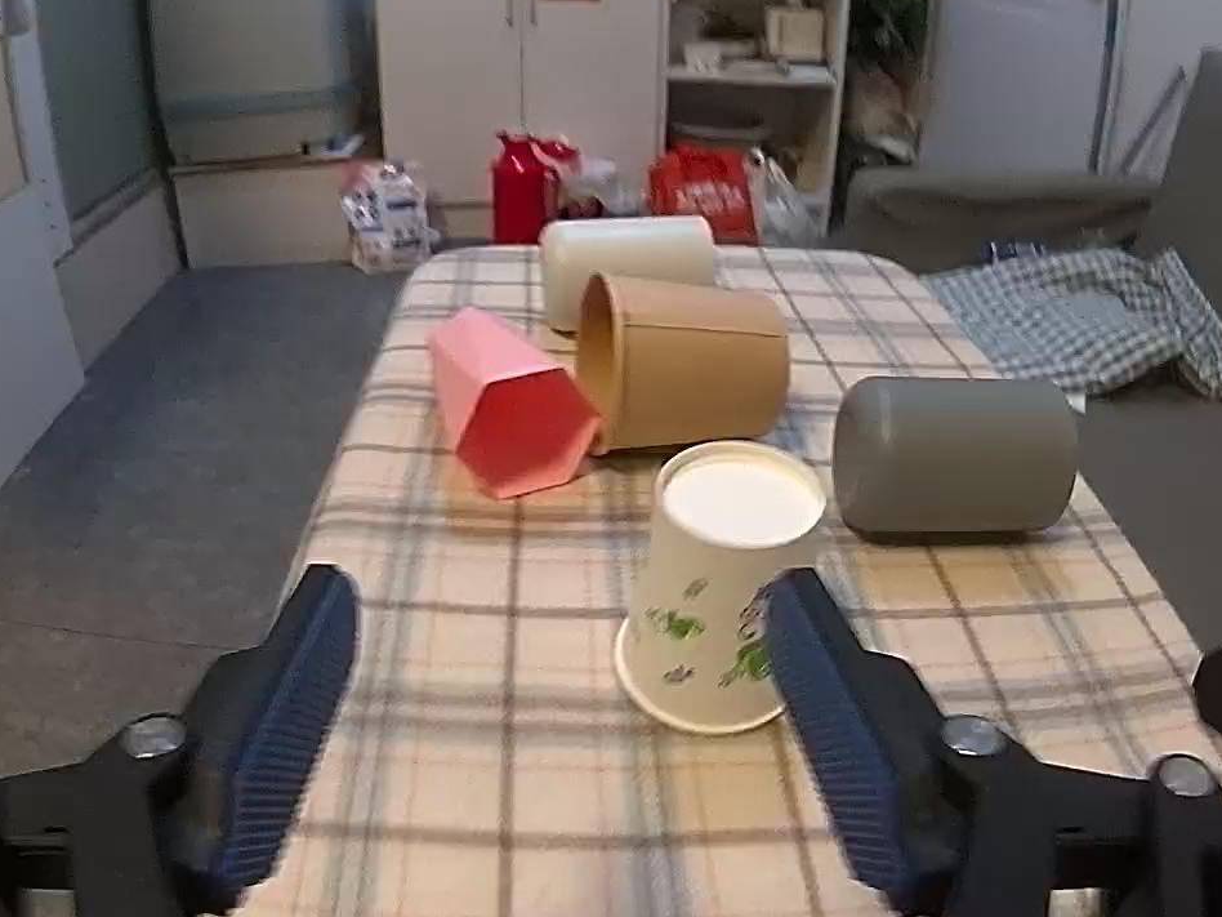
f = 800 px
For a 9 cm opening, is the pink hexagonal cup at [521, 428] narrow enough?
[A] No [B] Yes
[B]
